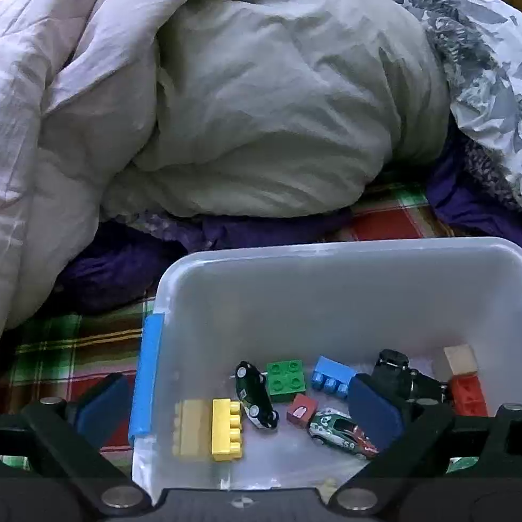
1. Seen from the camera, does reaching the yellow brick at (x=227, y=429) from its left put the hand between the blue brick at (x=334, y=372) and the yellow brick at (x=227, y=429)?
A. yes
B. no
B. no
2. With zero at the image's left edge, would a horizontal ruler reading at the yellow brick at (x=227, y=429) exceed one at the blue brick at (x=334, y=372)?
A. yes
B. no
B. no
